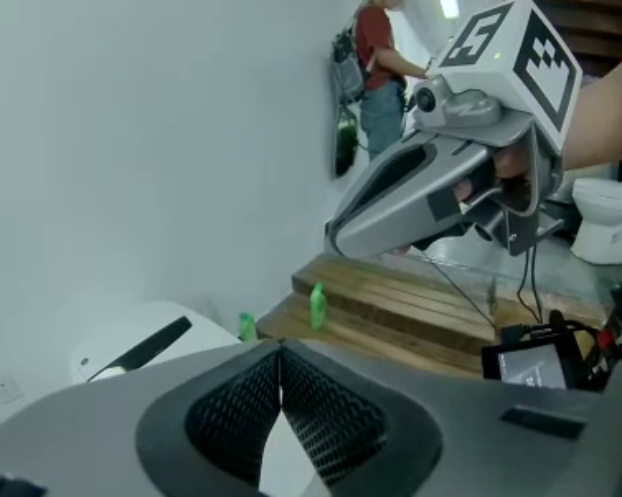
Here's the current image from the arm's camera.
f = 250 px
Checking: how far is the spot at pixel 332,18 from my camera right now (cm)? The camera is 120.4 centimetres from the spot at pixel 332,18.
Checking: how far is the spot at pixel 99,66 from my camera right now (cm)? The camera is 41.7 centimetres from the spot at pixel 99,66.
Checking: how far is the spot at pixel 322,146 from my camera right now (cm)? The camera is 140.3 centimetres from the spot at pixel 322,146.
Checking: how far is the spot at pixel 375,269 from my camera right now (cm)? The camera is 145.2 centimetres from the spot at pixel 375,269.
Checking: how far is the spot at pixel 395,314 from my camera right now (cm)? The camera is 114.8 centimetres from the spot at pixel 395,314.
Checking: how far is the spot at pixel 124,101 from my camera right now (cm)? The camera is 50.9 centimetres from the spot at pixel 124,101.
how far away is the spot at pixel 405,327 from the camera in this shot
I need it in cm. It's 113.8 centimetres away.
